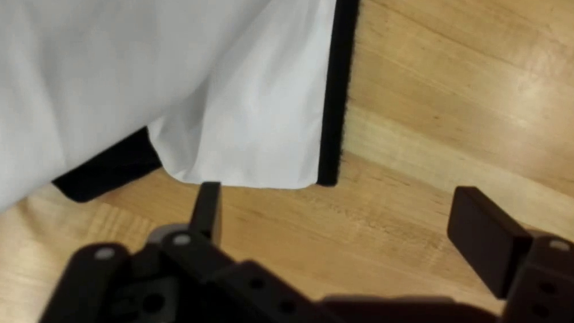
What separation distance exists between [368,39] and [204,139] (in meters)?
0.107

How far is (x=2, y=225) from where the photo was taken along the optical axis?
0.725 feet

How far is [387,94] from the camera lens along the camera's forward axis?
24.5 centimetres

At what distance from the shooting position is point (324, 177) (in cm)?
24.0

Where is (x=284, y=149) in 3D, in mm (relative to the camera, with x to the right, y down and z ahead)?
(-2, -7, 236)

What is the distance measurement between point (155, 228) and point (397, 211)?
0.145m

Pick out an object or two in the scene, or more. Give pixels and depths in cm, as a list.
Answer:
- black strip (340, 64): 22.7 cm

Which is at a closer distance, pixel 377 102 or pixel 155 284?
pixel 155 284

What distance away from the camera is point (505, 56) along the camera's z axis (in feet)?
0.822

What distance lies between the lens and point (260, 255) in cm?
25.3

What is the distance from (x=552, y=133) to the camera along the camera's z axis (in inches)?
10.48

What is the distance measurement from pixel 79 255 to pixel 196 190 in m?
0.136

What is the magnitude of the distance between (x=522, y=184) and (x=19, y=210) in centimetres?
29.7

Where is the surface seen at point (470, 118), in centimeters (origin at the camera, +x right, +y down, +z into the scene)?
(10.9, -2.6, 25.6)

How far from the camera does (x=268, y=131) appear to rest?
0.235 metres

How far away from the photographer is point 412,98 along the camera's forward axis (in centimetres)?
24.8

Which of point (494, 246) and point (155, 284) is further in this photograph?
point (494, 246)

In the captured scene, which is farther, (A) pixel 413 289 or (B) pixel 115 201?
(A) pixel 413 289
